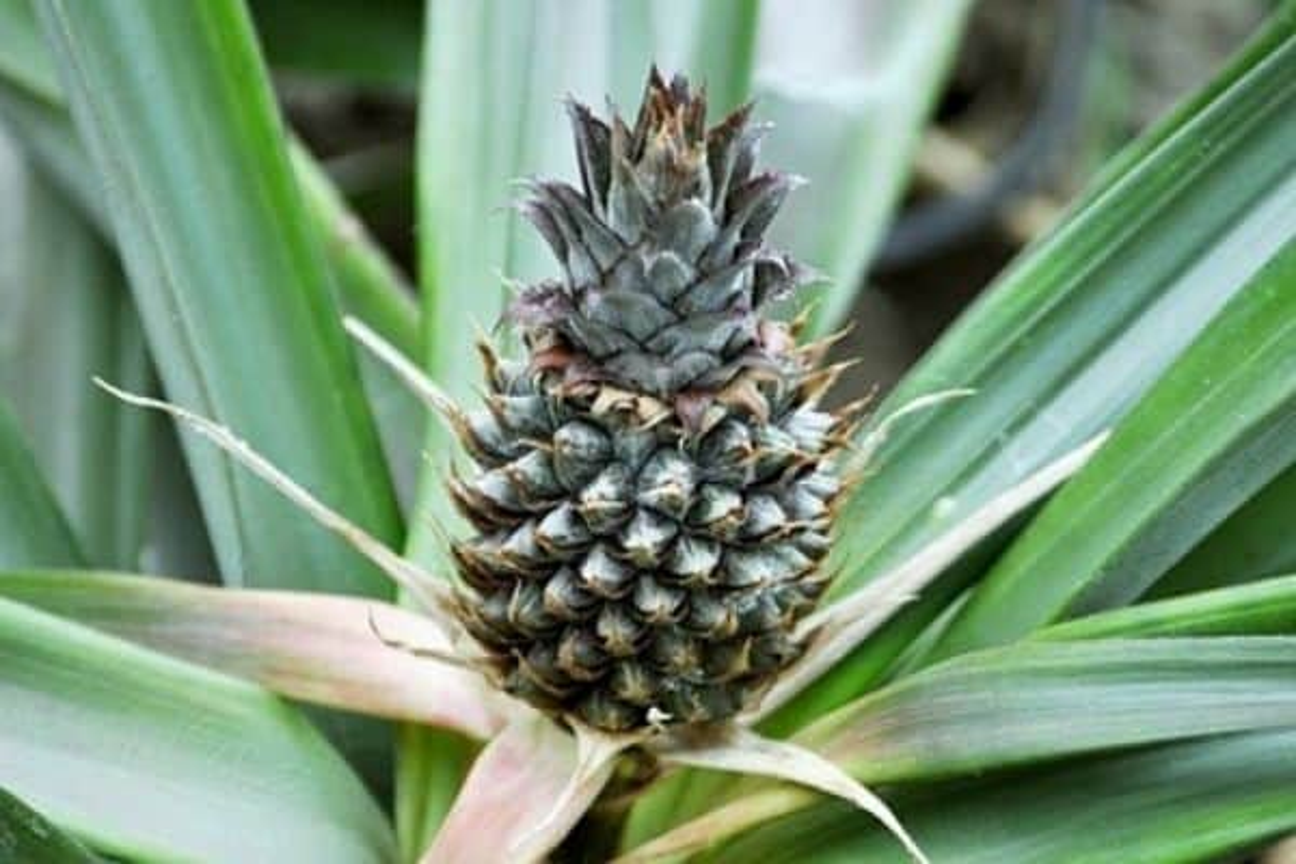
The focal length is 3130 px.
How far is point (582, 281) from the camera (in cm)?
62.1
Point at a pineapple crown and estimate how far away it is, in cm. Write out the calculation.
Location: (662, 251)
Opposite edges: (649, 394), (679, 78)
Apparent size = sqrt((679 - 649)^2 + (394 - 78)^2) = 317 px
Actual size: about 6.3 cm
Depth = focal length * actual size / apparent size = 3130 * 6.3 / 317 = 62.2 cm
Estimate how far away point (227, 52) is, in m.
0.704
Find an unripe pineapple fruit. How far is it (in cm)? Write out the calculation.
Location: (651, 435)
Opposite edges: (625, 726), (677, 78)
Apparent size = sqrt((677 - 625)^2 + (726 - 78)^2) = 650 px
Actual size: about 13.1 cm
Depth = focal length * actual size / apparent size = 3130 * 13.1 / 650 = 63.1 cm
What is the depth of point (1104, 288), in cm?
69.0
